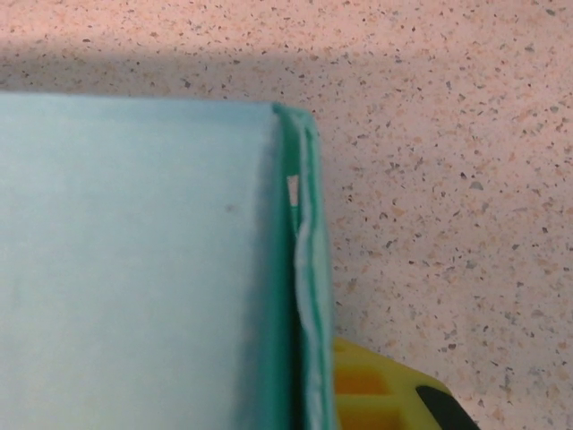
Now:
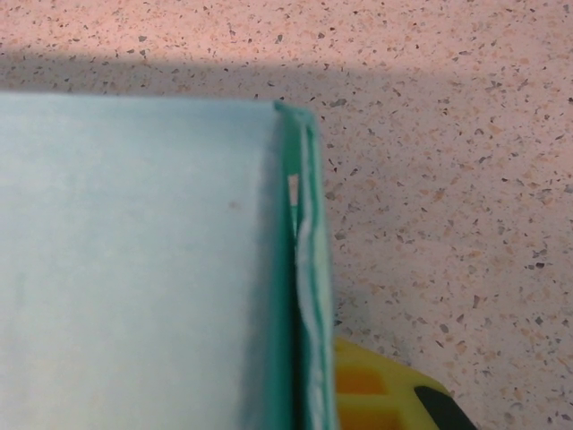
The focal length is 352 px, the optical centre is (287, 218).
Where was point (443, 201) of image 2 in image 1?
[356, 292]
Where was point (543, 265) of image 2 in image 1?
[454, 346]
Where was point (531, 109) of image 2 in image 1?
[428, 188]
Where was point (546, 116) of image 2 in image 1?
[443, 193]
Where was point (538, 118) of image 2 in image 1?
[436, 196]
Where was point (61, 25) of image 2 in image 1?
out of view
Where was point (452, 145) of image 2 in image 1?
[359, 232]
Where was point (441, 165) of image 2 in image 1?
[351, 254]
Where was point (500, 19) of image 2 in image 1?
[392, 99]
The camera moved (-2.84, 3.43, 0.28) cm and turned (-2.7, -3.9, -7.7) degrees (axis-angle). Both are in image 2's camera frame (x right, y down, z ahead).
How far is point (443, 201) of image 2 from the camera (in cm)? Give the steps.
Same point in image 1: (356, 292)
Lens distortion: small
With the camera's turn undone = (356, 292) rotated by (2.7, 3.9, 7.7) degrees = (371, 286)
Shift in y = 286 - 201 = 85 px
Pixels from centre = 286 - 218 = 68 px
Depth = (focal length · move down - pixels from centre · move ahead) / shift = (352 · 3.43 - 68 · 0.28) / 85 = (1207.36 - 19.04) / 85 = 1188.32 / 85 = 14.0 cm
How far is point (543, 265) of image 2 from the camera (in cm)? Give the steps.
Same point in image 1: (454, 346)
Lens distortion: small
With the camera's turn undone = (454, 346) rotated by (2.7, 3.9, 7.7) degrees = (463, 355)
Shift in y = 355 - 265 = 90 px
Pixels from centre = 355 - 218 = 137 px
Depth = (focal length · move down - pixels from centre · move ahead) / shift = (352 · 3.43 - 137 · 0.28) / 90 = (1207.36 - 38.36) / 90 = 1169 / 90 = 13.0 cm
